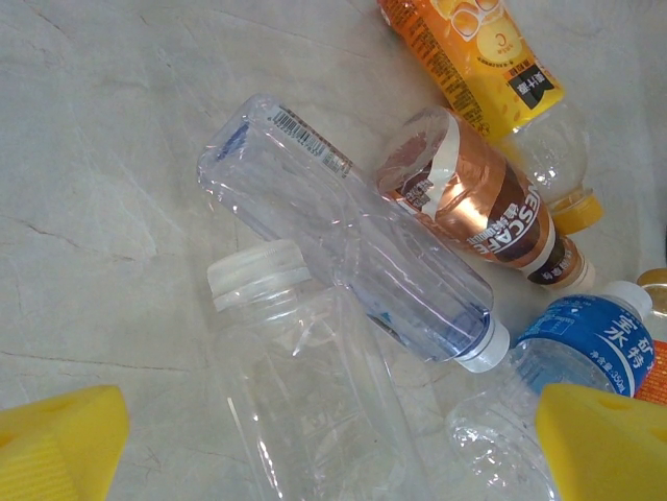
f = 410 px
- Relative to the gripper, how far over to the left or right is the white cap at column 269, row 266? (in cm)
- I'd say 2.3 centimetres left.
- How far should I advance the hand so its fingertips are level with the white cap at column 269, row 266? (in cm)
- The white cap at column 269, row 266: 7.1 centimetres.
